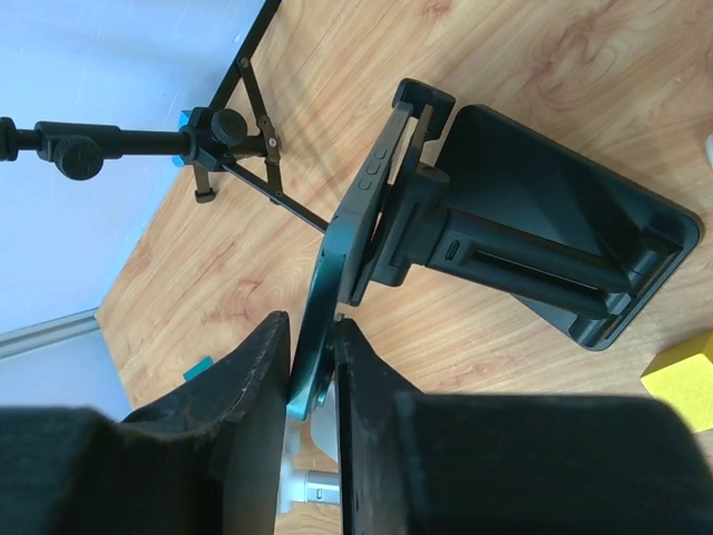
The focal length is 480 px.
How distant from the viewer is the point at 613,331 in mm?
209

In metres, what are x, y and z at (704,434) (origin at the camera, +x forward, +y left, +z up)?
(0.202, -0.142, -0.068)

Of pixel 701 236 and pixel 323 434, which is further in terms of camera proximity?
pixel 323 434

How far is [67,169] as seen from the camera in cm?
22.2

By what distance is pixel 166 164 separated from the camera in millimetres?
441

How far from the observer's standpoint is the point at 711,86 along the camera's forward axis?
0.577ft

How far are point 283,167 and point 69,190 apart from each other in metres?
0.21

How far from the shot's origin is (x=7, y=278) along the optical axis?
506 millimetres

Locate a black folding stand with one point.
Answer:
(543,239)

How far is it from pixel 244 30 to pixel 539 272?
0.27 meters

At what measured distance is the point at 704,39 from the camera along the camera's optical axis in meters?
0.17

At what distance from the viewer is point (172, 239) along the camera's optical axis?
1.616 feet

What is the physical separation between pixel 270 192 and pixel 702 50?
0.22 meters

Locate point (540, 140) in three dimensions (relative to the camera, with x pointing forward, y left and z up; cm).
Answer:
(21.2, -8.0, 5.5)

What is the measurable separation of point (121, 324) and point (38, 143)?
49.0cm

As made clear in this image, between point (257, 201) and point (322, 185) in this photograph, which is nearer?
point (322, 185)

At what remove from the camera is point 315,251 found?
1.119ft

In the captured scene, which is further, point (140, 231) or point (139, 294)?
point (139, 294)
